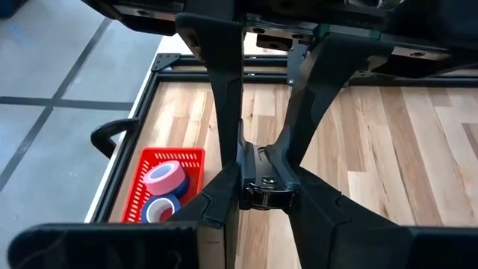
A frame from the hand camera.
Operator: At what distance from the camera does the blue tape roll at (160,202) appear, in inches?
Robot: 14.8 inches
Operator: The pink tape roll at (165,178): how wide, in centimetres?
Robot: 6.1 centimetres
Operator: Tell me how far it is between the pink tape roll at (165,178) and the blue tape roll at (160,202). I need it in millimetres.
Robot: 42 millimetres
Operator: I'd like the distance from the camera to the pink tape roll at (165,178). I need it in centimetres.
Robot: 36.7 centimetres
